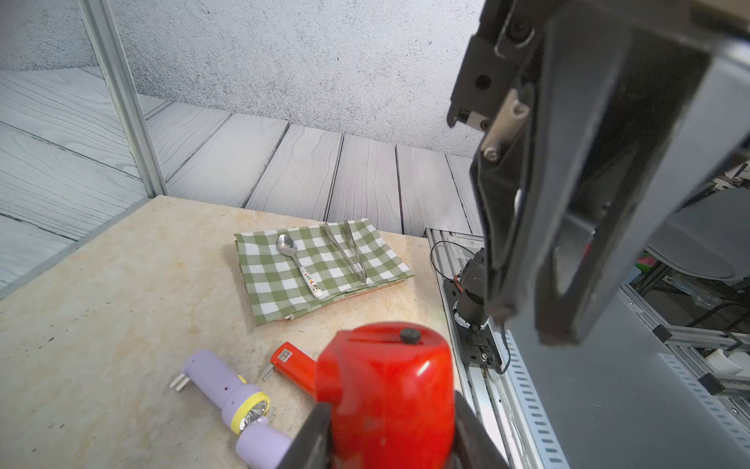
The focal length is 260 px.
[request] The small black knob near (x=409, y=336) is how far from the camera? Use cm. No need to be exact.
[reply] Somewhere near 8 centimetres.
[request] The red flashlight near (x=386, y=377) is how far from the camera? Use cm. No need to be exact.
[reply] Somewhere near 6 centimetres.
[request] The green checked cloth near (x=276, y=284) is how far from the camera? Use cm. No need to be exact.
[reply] Somewhere near 47 centimetres.
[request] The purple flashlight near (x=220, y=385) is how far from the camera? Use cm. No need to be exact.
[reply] Somewhere near 31 centimetres.
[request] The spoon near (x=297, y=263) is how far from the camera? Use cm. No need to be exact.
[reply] Somewhere near 52 centimetres.
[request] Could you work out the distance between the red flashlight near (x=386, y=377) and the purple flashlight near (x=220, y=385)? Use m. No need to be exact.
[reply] ~0.34 metres
